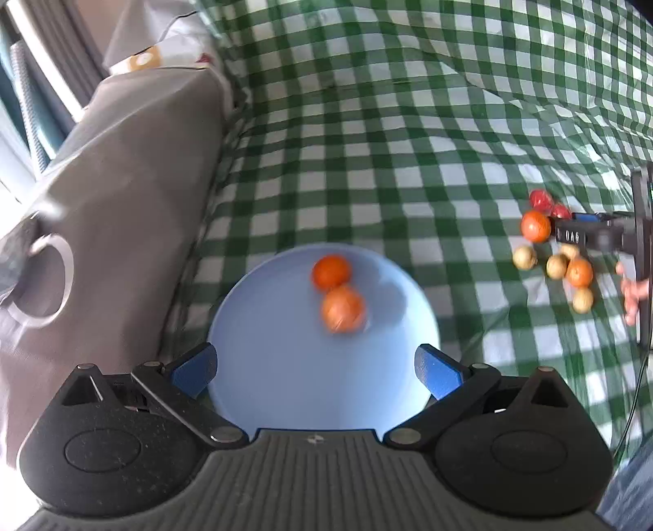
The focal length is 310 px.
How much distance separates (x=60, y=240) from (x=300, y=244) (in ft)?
0.760

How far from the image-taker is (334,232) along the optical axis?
0.323 metres

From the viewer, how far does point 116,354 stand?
183 mm

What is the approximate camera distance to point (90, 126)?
0.805 feet

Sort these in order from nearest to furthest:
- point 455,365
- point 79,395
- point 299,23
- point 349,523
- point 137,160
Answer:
point 349,523
point 79,395
point 455,365
point 137,160
point 299,23

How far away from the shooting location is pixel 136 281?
8.75 inches

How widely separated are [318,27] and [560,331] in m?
0.533

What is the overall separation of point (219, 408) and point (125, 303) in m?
0.113

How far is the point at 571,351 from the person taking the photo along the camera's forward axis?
216 millimetres

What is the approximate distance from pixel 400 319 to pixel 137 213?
25.6 centimetres

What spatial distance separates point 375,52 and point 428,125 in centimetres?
15.4

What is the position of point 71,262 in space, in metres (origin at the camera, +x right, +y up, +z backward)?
(-0.165, 0.007, -0.154)

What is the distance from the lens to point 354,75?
1.381 ft

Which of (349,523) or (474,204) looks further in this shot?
(474,204)

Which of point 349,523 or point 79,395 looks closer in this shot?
point 349,523

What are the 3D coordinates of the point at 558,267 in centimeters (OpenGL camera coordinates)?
(25.6, 0.5, -24.9)

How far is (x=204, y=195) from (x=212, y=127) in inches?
4.09

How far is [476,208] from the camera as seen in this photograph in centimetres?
31.5

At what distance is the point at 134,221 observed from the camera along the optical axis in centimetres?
23.4

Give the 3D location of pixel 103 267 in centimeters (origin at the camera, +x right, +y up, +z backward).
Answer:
(-17.0, 0.4, -19.8)

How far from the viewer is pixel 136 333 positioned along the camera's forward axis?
20.9 cm

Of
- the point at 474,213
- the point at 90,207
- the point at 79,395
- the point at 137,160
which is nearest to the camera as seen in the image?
the point at 79,395

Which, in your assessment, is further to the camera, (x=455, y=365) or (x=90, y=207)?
(x=90, y=207)
